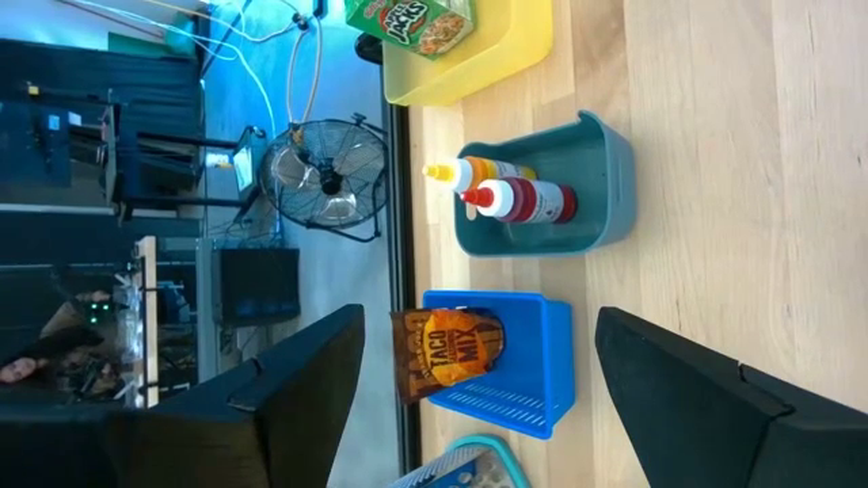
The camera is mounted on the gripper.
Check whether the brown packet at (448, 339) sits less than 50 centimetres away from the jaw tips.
Yes.
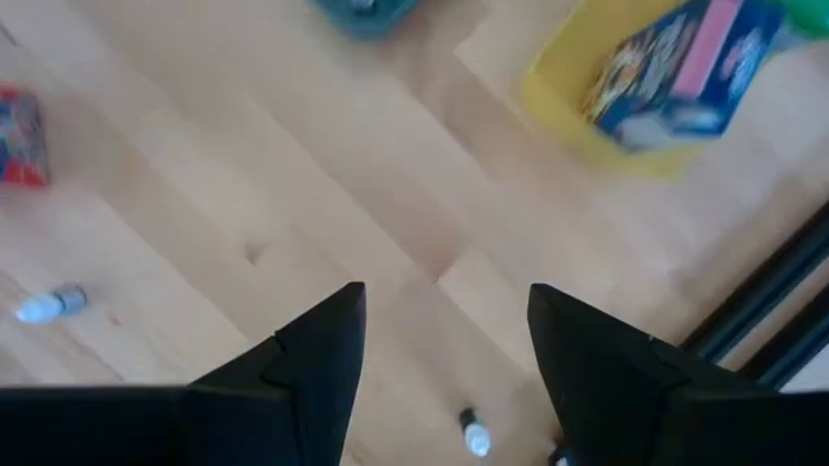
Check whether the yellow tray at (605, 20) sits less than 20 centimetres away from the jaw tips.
No.
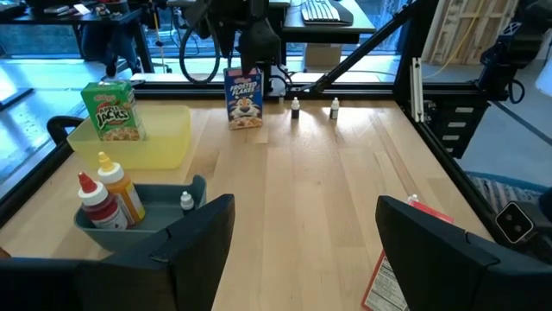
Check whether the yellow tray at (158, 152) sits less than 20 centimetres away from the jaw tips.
No.
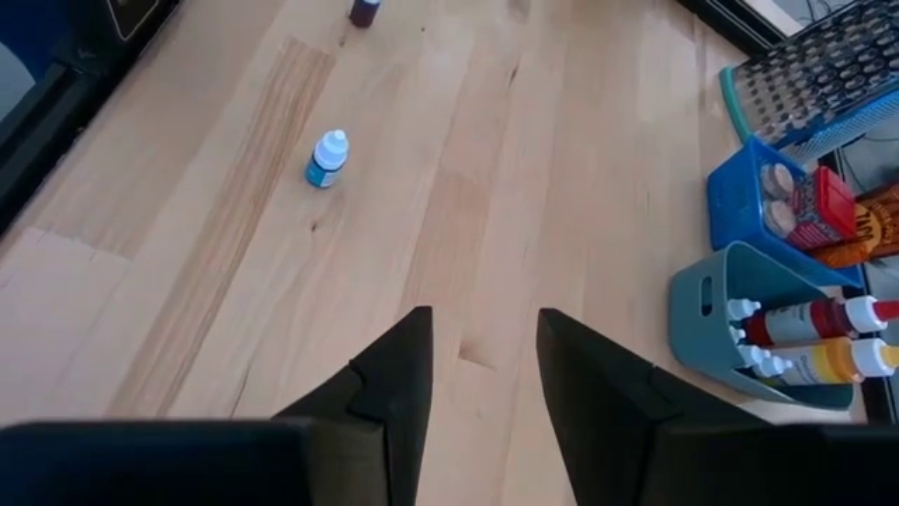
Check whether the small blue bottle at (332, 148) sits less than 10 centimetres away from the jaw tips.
No.
